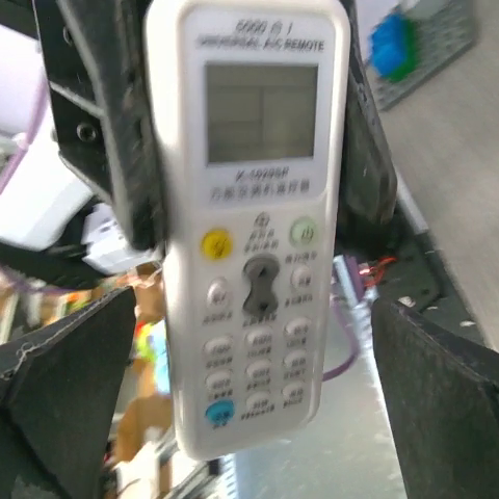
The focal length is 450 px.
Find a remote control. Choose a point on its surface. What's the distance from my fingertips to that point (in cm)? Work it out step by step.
Where the fingertips would meet: pixel (251, 302), depth ≈ 14.9 cm
Remote control: pixel (246, 56), depth ≈ 9.4 cm
Forward = object depth - fingertip depth = 9.4 - 14.9 = -5.5 cm
Right of the fingertips ≈ 0.0 cm
Down from the fingertips ≈ -5.8 cm
Total distance = sqrt(forward^2 + right^2 + down^2) = sqrt((-5.5)^2 + 0.0^2 + (-5.8)^2) = 8.0 cm
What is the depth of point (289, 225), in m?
0.112
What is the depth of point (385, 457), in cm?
42.1
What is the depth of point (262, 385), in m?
0.127
